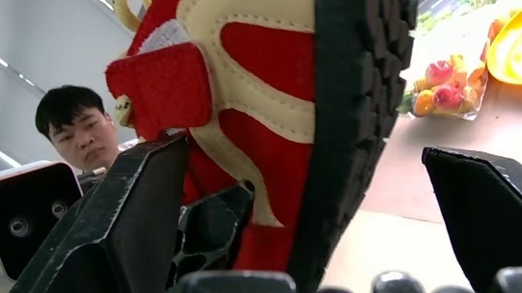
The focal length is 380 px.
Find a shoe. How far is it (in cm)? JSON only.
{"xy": [271, 48], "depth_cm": 9.3}
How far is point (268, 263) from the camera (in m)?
0.113
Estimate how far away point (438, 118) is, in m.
0.516
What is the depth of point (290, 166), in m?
0.101
